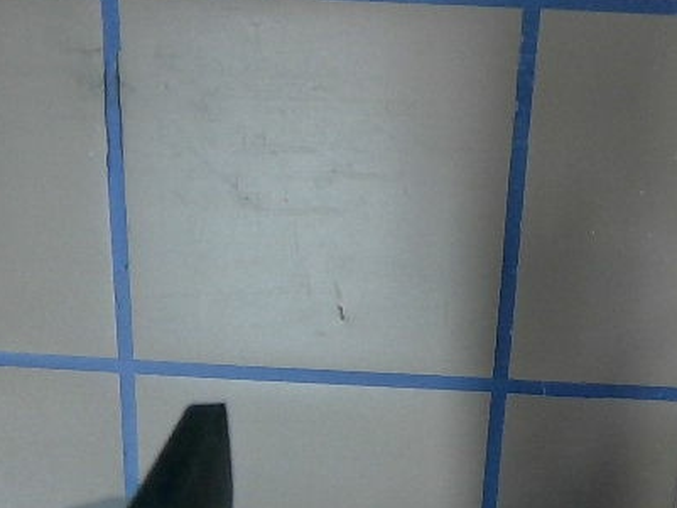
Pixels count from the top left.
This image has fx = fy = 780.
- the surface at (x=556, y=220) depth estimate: 17.4 inches.
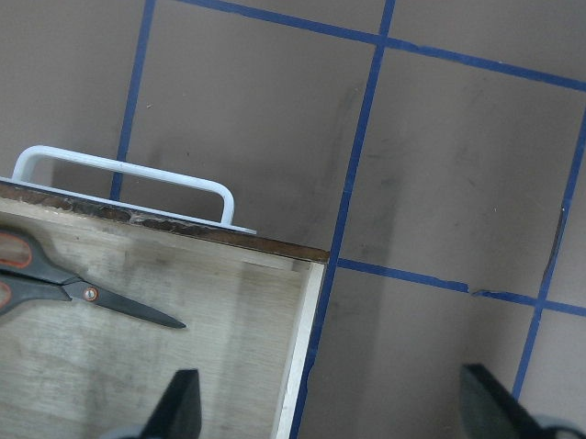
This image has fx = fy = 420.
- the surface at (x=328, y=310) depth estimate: 18.8 inches.
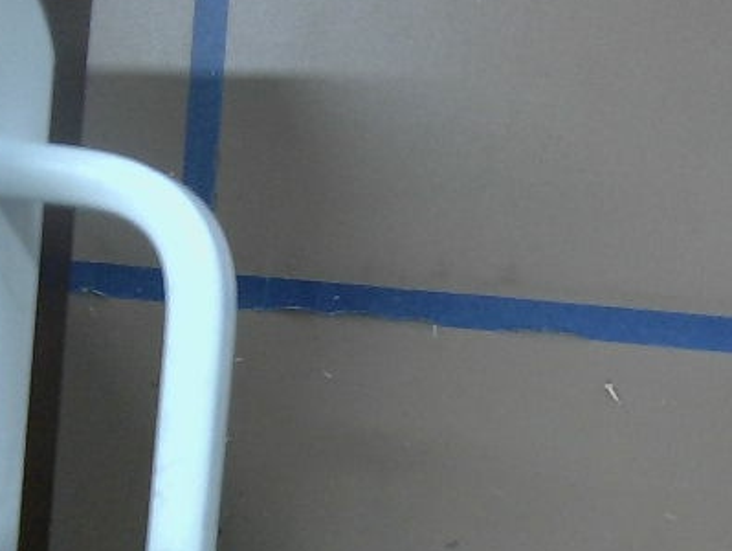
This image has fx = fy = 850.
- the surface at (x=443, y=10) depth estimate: 9.7 inches.
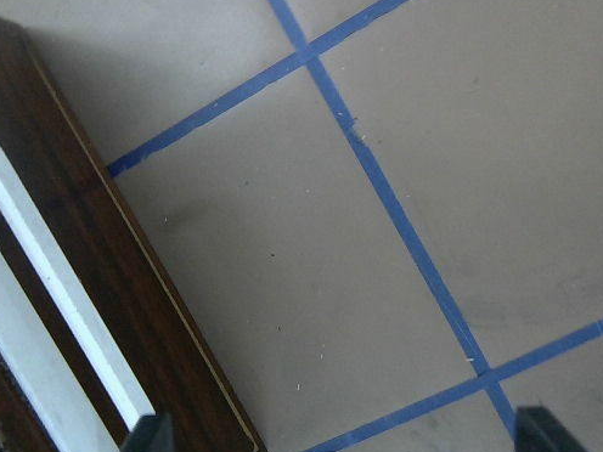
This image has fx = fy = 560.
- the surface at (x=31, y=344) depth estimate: 9.6 inches.
